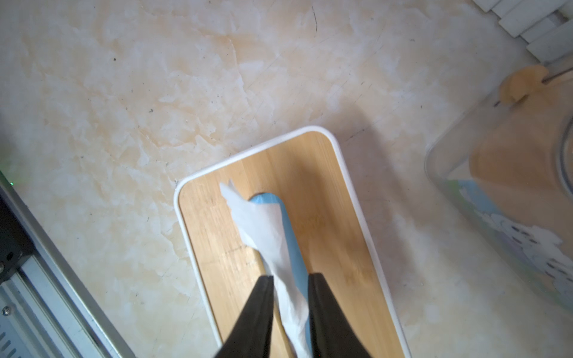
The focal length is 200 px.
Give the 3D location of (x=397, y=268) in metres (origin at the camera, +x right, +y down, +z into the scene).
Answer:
(0.104, 0.082, 0.191)

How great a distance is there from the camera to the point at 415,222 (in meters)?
0.188

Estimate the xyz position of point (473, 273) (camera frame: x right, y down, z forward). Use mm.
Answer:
(169, 83, 183)

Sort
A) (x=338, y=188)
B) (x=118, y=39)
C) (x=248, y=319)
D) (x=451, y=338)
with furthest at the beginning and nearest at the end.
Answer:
(x=118, y=39)
(x=451, y=338)
(x=338, y=188)
(x=248, y=319)

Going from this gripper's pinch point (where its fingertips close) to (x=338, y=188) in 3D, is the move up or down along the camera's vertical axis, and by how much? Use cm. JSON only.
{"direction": "up", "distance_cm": 4.3}

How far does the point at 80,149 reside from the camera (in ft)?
0.744

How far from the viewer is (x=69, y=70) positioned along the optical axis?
0.228 meters

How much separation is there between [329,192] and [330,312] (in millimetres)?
69

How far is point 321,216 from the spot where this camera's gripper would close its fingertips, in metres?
0.048

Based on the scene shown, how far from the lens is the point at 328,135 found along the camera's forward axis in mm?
130

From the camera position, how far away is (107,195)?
0.732 feet

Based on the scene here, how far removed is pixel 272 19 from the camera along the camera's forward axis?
0.202 meters

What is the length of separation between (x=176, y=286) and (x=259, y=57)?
0.792 ft

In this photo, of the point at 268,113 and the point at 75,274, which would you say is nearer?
the point at 268,113

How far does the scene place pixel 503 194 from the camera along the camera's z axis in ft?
0.401

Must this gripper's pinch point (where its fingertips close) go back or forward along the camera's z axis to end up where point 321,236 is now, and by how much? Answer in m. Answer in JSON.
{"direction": "forward", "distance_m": 0.035}

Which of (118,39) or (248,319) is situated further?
(118,39)

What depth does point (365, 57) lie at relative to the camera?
192mm

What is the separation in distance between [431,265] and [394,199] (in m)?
0.066

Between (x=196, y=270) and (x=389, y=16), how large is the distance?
10.28 inches

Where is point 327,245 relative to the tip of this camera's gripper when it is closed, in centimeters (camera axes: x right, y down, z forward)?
(2.5, -0.9, 3.4)

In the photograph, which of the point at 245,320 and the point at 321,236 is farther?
the point at 321,236

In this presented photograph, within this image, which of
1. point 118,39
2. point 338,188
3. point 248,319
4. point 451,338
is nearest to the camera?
point 248,319

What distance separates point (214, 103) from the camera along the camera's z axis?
0.687ft

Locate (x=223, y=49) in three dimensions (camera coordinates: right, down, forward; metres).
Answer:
(-0.067, -0.123, 0.208)

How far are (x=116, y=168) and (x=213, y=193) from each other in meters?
0.166

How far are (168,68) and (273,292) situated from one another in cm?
23.4
